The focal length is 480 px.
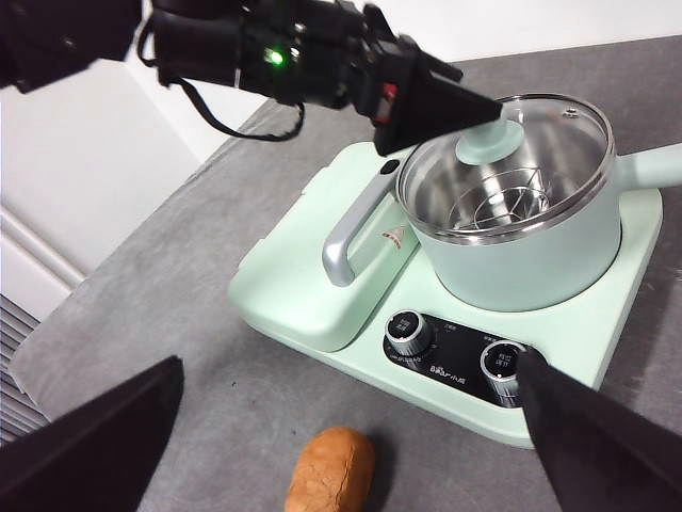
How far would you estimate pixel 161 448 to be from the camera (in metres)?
0.112

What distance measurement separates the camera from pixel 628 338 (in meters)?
0.381

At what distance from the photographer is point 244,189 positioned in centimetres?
84.7

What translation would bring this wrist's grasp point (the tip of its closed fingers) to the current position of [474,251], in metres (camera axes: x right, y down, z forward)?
(0.087, -0.032, 0.214)

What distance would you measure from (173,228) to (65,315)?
8.87 inches

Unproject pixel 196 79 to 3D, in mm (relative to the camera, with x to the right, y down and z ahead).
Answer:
(-94, -108, 297)

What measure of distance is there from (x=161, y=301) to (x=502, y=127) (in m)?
0.562

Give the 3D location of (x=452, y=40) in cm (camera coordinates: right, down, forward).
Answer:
(17.2, -35.9, 80.9)

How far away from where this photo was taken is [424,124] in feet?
1.061

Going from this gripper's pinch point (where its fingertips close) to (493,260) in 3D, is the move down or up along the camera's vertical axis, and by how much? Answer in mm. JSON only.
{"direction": "up", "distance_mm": 25}

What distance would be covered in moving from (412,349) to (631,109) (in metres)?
0.406

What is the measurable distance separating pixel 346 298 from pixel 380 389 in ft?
0.276

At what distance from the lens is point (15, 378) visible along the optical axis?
0.747m

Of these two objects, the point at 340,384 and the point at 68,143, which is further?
the point at 68,143

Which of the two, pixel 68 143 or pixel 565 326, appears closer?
pixel 565 326

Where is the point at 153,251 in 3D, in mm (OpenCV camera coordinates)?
(-338, -6, 833)

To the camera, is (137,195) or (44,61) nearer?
(44,61)

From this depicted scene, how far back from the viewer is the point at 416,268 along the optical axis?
45.4cm

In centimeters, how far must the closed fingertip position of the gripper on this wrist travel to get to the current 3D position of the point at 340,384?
36.3

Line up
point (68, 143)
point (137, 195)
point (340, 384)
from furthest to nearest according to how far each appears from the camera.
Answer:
1. point (137, 195)
2. point (68, 143)
3. point (340, 384)

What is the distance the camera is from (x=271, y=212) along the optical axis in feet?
2.472

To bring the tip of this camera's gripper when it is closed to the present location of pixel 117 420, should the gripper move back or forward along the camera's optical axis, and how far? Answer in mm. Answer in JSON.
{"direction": "back", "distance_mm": 30}

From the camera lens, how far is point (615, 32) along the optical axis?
0.656 meters

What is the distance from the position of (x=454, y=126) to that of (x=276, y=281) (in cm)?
23.8

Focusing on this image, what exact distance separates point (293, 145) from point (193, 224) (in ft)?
0.752

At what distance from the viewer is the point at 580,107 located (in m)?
0.358

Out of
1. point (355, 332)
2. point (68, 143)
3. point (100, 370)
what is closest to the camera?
point (355, 332)
